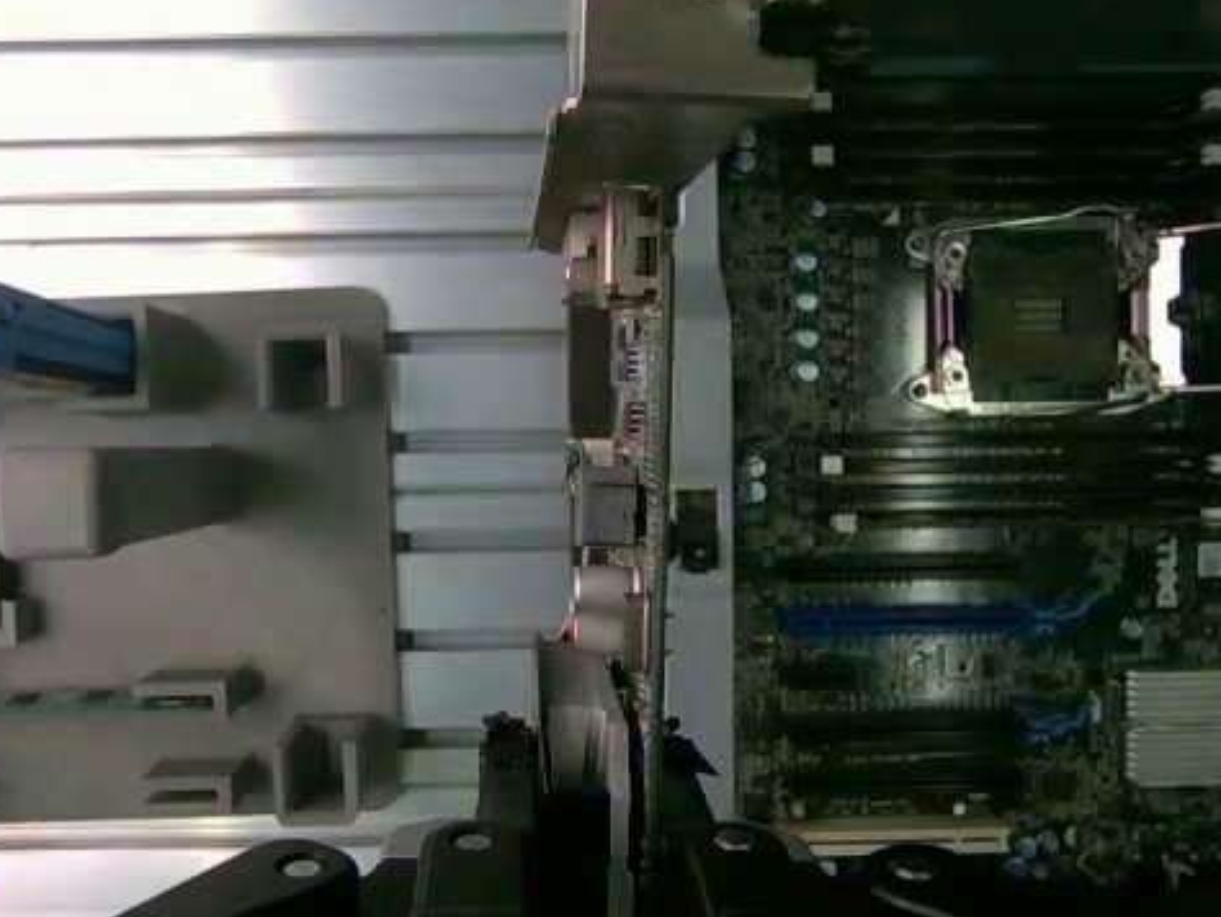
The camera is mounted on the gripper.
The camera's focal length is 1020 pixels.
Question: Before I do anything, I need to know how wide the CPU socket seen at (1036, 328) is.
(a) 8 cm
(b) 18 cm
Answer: (a)

